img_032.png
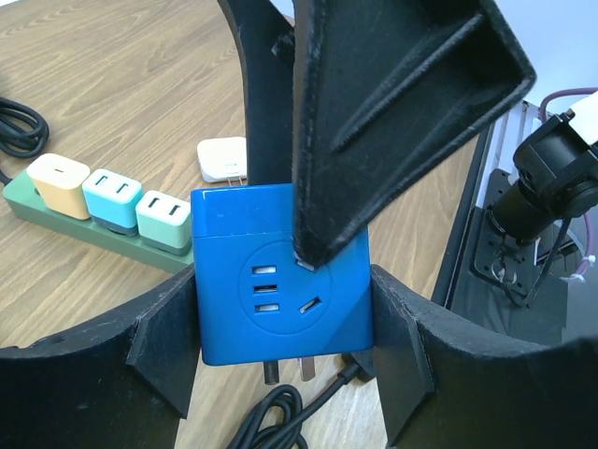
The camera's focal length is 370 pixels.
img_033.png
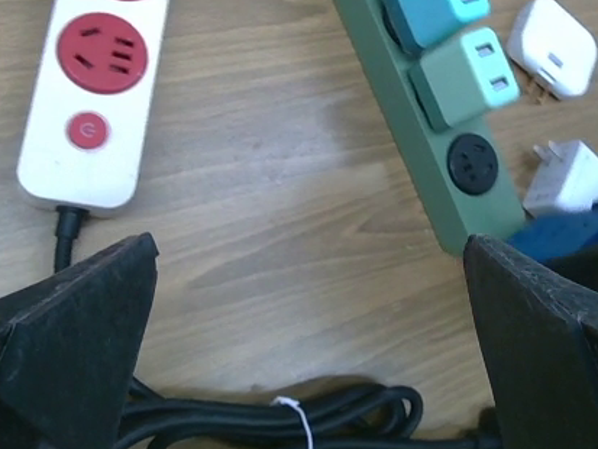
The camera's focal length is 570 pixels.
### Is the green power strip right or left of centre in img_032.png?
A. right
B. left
B

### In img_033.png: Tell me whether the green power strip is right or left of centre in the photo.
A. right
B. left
A

